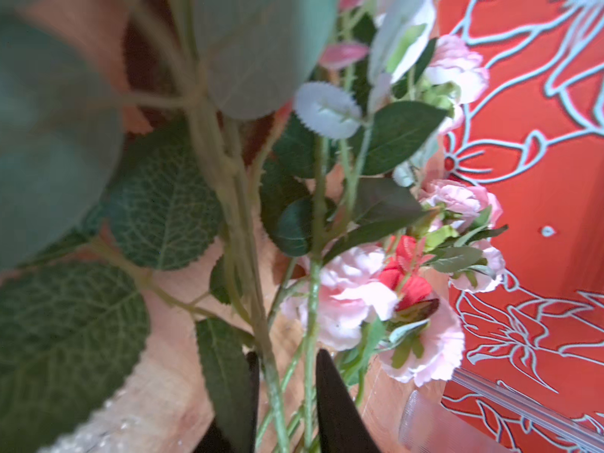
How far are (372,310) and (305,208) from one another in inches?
2.87

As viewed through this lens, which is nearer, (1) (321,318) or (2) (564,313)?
(1) (321,318)

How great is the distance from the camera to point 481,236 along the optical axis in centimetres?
33.8

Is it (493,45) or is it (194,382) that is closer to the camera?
(194,382)

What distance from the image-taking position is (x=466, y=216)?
315 millimetres

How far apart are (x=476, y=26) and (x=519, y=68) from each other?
0.070 meters

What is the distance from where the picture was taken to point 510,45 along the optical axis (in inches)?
12.09

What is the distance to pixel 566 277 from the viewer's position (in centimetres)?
45.6

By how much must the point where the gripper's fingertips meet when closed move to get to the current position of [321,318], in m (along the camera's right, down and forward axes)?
(0.017, -0.003, 0.040)

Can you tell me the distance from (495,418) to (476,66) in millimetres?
914

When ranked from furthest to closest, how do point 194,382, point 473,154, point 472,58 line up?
point 473,154
point 472,58
point 194,382

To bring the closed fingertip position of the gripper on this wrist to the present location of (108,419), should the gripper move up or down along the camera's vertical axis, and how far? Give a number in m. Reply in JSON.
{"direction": "down", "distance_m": 0.023}

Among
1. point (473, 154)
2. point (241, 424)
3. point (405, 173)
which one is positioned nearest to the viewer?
point (241, 424)

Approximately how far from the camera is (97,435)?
0.311ft

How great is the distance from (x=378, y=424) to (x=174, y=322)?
355mm

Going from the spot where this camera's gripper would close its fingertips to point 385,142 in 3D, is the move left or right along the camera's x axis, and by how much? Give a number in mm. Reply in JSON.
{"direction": "right", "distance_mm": 44}

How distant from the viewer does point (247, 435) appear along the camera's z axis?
63 mm

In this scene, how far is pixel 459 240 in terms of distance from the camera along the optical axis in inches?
12.54

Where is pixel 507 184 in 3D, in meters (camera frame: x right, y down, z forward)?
(0.315, -0.061, 0.411)

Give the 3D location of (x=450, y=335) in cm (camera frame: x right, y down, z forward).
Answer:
(10.6, 7.3, 19.4)

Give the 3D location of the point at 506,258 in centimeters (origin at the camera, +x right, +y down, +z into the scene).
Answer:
(37.4, 5.5, 49.5)

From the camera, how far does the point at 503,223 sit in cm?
45.5

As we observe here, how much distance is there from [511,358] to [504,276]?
27.7 centimetres

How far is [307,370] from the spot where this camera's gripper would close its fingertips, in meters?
0.054

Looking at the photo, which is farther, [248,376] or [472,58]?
[472,58]

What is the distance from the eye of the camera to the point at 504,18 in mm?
295

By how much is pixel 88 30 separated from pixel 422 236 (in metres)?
0.216
